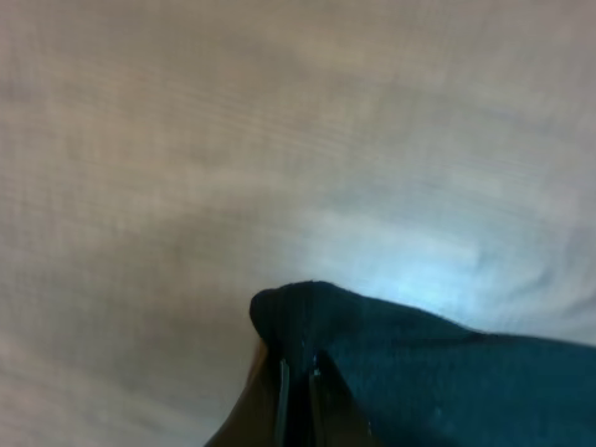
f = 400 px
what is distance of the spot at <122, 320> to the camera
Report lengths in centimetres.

19.1

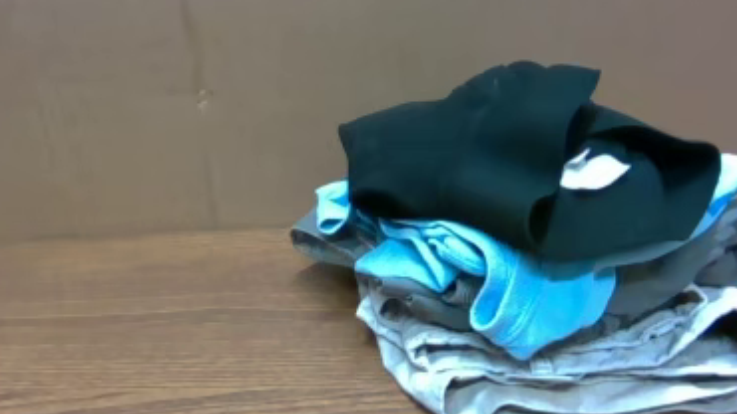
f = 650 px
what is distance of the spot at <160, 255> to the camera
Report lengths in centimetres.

58.2

